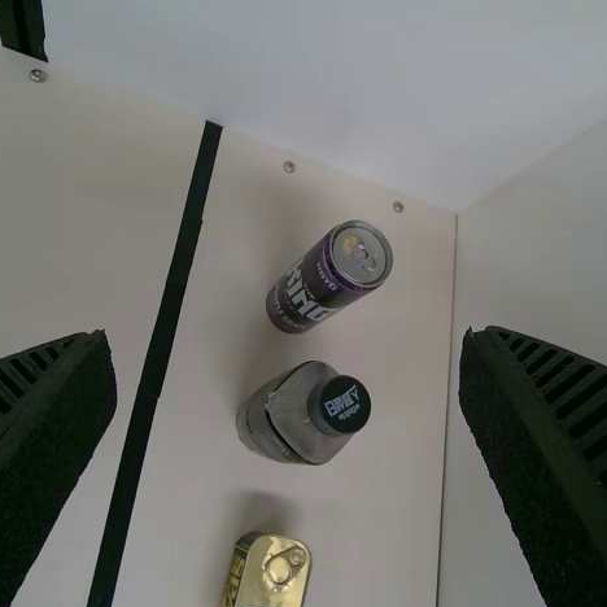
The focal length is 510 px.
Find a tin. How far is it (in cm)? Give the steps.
Position in the image: (265, 580)
Edge pixels: (227, 575), (305, 589)
Apparent size = √((305 − 227)² + (589 − 575)²) = 79 px
True size ≈ 6.4 cm
Distance = focal length × true size / apparent size = 510 × 6.4 / 79 = 41.3 cm
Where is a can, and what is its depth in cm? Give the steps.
Position in the image: (330, 275)
Edge pixels: (310, 249), (345, 307)
Apparent size = √((345 − 310)² + (307 − 249)²) = 68 px
True size ≈ 5.4 cm
Distance = focal length × true size / apparent size = 510 × 5.4 / 68 = 40.5 cm
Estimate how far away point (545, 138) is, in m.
0.505
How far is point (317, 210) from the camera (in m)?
0.563
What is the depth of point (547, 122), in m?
0.486
